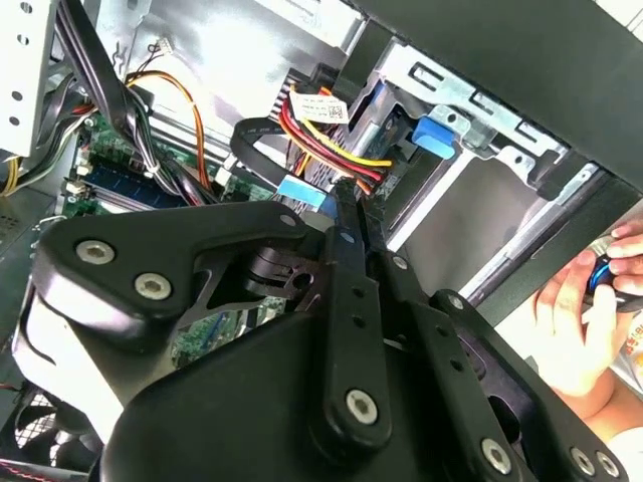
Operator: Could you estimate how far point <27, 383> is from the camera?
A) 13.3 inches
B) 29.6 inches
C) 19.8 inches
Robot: A
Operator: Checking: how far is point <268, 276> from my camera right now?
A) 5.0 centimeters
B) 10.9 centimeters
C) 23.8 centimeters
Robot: B
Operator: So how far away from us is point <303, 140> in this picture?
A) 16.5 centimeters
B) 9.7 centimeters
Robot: A
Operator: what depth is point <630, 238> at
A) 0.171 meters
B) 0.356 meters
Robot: B
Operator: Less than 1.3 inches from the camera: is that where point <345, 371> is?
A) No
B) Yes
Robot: A
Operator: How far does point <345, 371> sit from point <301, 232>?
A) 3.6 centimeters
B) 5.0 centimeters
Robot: B
